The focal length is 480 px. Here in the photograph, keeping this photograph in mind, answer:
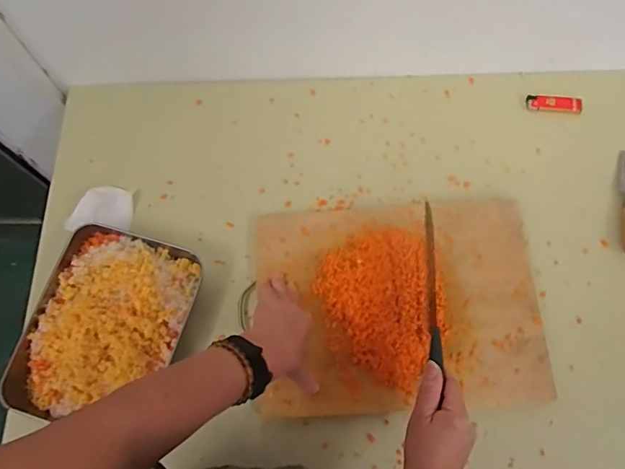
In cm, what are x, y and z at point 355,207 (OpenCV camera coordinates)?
(6.2, -3.9, 69.4)

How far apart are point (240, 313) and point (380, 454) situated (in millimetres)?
253

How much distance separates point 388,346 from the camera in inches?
23.93

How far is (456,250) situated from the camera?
65.4 cm

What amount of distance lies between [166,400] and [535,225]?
55.2cm

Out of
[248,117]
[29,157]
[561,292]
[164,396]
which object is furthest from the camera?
[29,157]

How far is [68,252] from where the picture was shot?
0.641 m

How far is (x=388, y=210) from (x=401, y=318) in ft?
0.517

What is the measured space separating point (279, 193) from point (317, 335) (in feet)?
0.713

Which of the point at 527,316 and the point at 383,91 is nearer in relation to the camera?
the point at 527,316

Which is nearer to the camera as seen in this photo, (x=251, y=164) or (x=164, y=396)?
(x=164, y=396)

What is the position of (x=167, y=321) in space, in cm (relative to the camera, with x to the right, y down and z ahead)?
(-18.8, 11.2, 62.2)

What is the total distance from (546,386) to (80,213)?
0.663m

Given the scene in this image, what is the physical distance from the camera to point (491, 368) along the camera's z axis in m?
0.606

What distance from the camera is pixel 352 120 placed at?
0.735 meters

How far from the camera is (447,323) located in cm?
62.3

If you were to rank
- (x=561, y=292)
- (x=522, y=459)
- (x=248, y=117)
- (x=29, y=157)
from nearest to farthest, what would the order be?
(x=522, y=459), (x=561, y=292), (x=248, y=117), (x=29, y=157)

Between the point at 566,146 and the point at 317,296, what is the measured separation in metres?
0.435

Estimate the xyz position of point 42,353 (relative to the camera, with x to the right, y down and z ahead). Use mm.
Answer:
(-340, 149, 606)

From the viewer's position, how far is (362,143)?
731mm

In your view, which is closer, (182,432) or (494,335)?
(182,432)

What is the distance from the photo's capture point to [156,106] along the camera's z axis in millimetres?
735

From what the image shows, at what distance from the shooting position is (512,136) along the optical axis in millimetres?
726
